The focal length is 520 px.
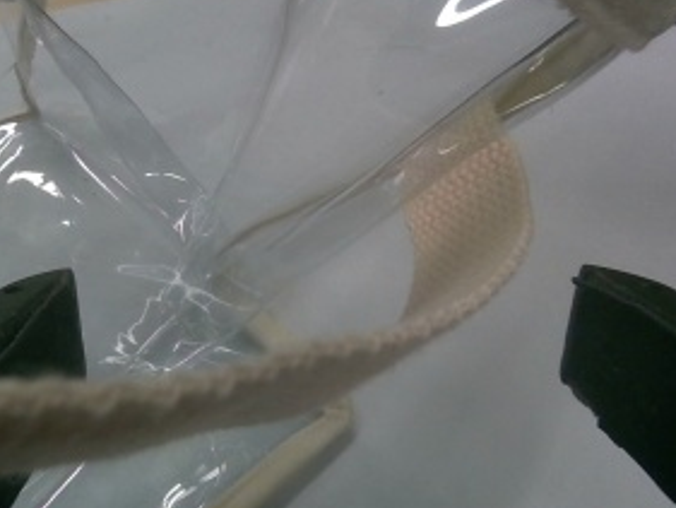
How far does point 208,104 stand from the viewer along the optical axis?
31.1 centimetres

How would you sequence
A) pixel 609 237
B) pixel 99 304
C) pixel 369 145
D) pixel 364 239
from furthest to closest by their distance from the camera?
pixel 369 145
pixel 609 237
pixel 364 239
pixel 99 304

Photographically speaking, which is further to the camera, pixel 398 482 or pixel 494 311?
pixel 494 311

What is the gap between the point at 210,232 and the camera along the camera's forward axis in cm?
23.0

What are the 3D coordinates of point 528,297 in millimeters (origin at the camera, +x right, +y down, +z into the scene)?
(80, 18, 234)

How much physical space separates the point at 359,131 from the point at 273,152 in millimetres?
59

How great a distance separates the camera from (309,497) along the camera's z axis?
15.5 cm

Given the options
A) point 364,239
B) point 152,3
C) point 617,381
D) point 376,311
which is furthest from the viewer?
point 152,3

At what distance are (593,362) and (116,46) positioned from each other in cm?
36.5

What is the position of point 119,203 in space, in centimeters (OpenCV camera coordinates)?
(-10.3, -2.4, 23.4)

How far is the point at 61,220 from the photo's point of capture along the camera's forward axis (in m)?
0.22

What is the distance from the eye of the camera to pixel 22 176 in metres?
0.24

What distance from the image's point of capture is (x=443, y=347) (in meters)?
0.21

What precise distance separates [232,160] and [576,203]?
18.2cm

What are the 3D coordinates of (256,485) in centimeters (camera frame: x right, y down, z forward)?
(-2.3, 6.5, 14.4)

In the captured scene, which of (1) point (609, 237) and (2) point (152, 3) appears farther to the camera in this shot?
(2) point (152, 3)

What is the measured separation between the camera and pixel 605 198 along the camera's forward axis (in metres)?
0.30

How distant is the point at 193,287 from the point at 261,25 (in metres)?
0.28

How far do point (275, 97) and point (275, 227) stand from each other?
12.5cm

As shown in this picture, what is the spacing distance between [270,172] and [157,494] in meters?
0.17

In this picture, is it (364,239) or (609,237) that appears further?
(609,237)

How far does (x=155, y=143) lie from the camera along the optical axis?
0.27 m

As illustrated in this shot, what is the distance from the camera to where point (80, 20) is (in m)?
0.38
